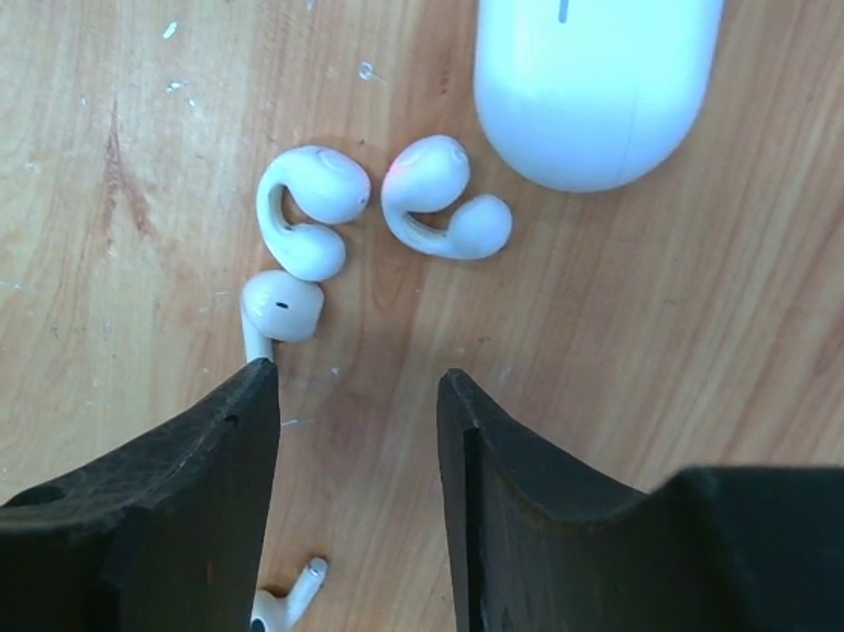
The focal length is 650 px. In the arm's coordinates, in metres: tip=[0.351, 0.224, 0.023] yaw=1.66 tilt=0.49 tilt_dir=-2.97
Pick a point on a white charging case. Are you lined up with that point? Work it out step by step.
White charging case: pixel (599, 11)
Going straight down, the gripper lands at: (358, 364)
Gap right in the image: about 0.042 m
Gap up in the image: about 0.077 m
Image right, in the arm's axes = (cos(yaw), sin(yaw)) = (cos(1.66), sin(1.66)) = (-0.089, 0.996)
Image up, in the arm's axes = (-sin(yaw), cos(yaw)) = (-0.996, -0.089)
Move = gap right * image right + gap up * image up = 0.042 * (-0.089, 0.996) + 0.077 * (-0.996, -0.089) = (-0.080, 0.035) m
Goal = tip + move = (0.351, 0.224) + (-0.080, 0.035) = (0.271, 0.259) m
Distance to move = sqrt((-0.080)^2 + 0.035^2) = 0.087 m
Lined up (within 0.02 m)? 0.087 >= 0.02, so no
